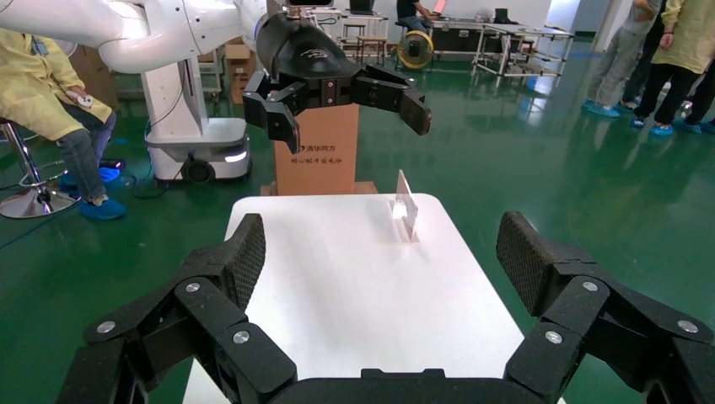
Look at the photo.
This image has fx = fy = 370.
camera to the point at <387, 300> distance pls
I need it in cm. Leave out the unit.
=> 71
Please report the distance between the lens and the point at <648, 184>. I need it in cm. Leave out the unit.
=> 251
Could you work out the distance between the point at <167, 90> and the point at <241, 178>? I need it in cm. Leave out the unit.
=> 71
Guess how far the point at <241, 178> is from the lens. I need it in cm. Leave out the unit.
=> 257
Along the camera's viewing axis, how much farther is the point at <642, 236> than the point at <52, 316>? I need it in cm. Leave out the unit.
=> 48
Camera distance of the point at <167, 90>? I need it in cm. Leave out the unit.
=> 219
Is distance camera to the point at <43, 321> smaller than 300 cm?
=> yes
